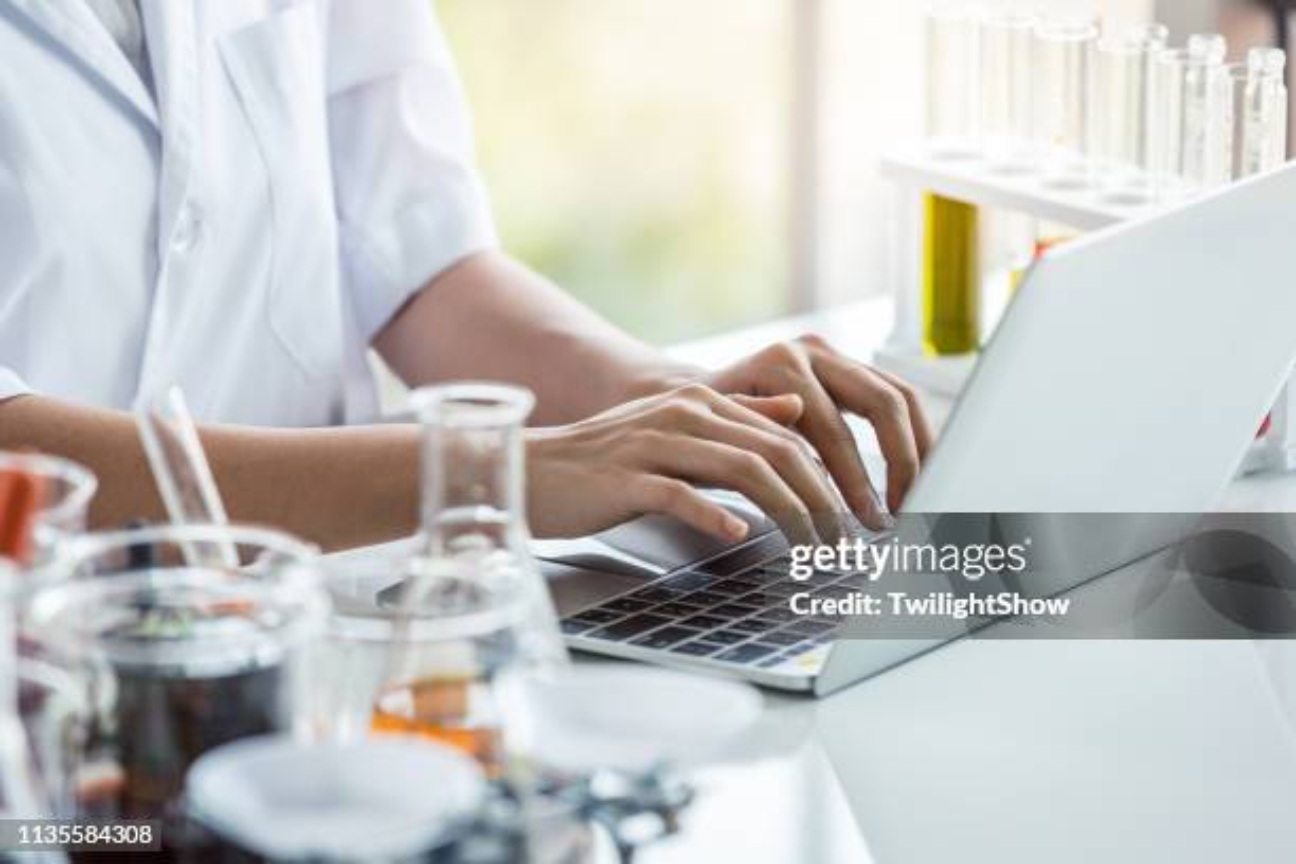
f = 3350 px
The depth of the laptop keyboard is 5 ft.
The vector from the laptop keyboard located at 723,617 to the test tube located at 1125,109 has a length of 2 ft.
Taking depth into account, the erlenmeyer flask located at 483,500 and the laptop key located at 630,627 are 1 ft apart.
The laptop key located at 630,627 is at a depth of 5 ft.
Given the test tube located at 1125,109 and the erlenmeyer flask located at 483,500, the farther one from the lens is the test tube.
